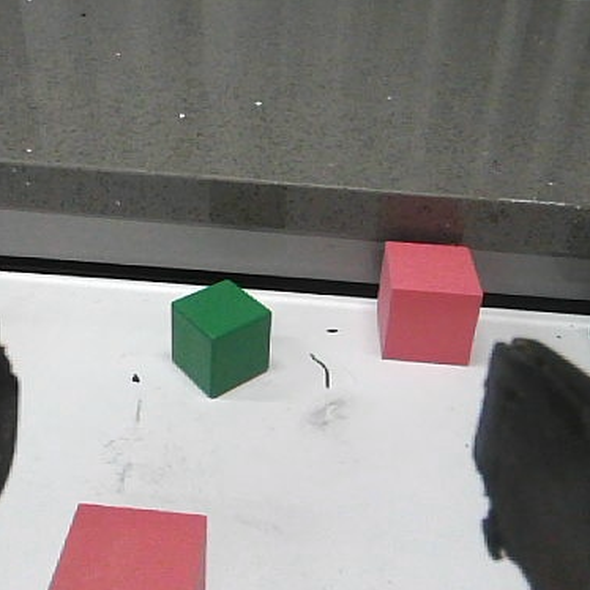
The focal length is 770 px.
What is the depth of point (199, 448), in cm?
46.0
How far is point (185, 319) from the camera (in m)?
0.492
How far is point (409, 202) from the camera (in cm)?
55.7
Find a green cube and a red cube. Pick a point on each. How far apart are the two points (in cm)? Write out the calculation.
Green cube: pixel (221, 328), depth ≈ 48.0 cm
Red cube: pixel (431, 292), depth ≈ 50.7 cm
Gap in the image plane ≈ 13.7 cm
Depth gap = 50.7 - 48.0 = 2.7 cm
Distance = sqrt(gap in the image plane^2 + depth gap^2) = sqrt(13.7^2 + 2.7^2) = 14.0 cm
